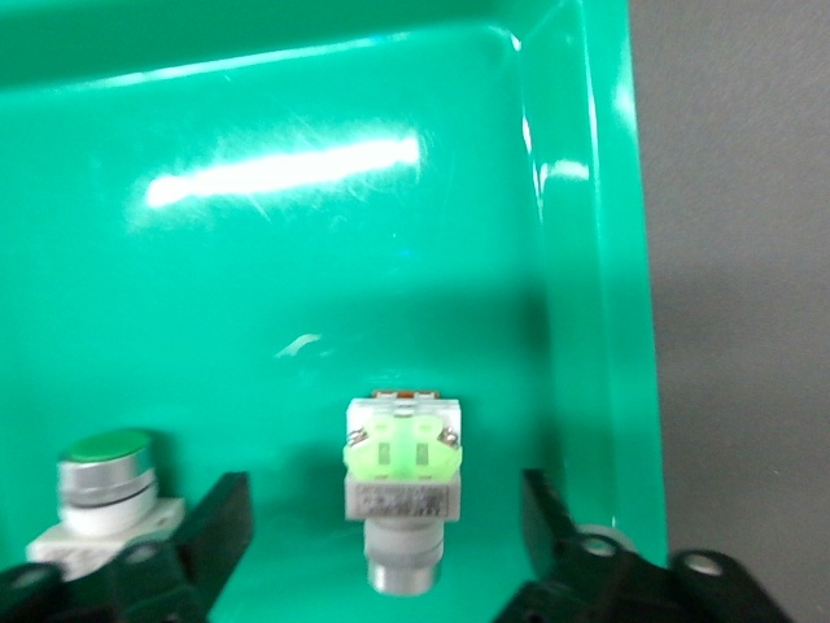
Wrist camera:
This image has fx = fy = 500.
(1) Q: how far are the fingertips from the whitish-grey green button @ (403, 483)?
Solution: 0.012 m
